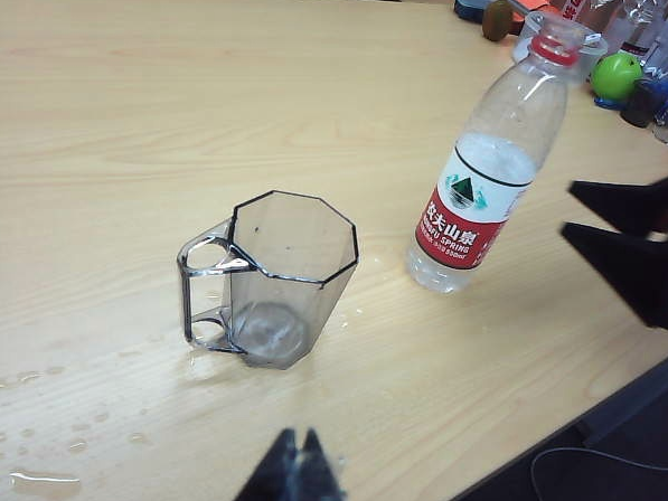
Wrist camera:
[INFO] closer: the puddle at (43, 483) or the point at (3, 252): puddle at (43, 483)
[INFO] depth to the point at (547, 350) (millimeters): 438
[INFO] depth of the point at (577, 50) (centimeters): 33.4
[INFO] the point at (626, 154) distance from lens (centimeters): 78.7
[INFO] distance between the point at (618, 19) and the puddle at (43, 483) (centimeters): 113.9
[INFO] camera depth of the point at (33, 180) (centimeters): 43.7
